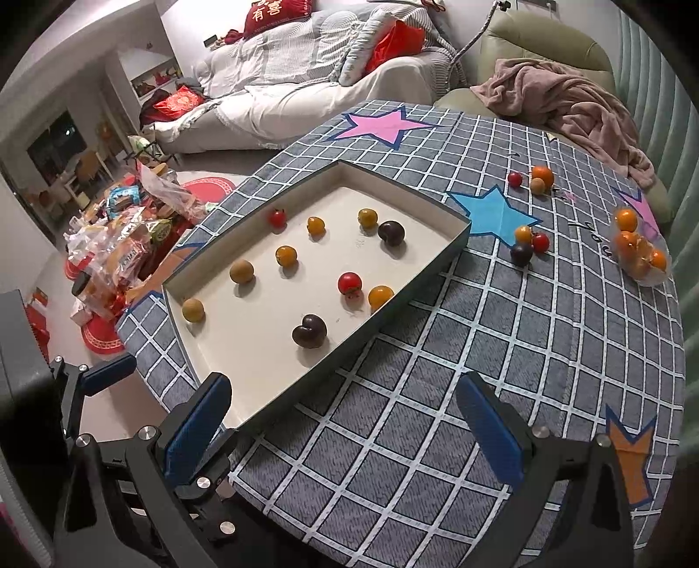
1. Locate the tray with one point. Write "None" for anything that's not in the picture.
(393, 273)
